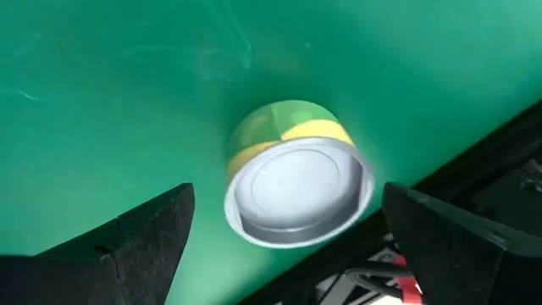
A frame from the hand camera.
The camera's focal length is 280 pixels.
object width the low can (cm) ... 6
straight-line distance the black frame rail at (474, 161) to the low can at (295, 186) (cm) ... 11
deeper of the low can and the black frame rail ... black frame rail
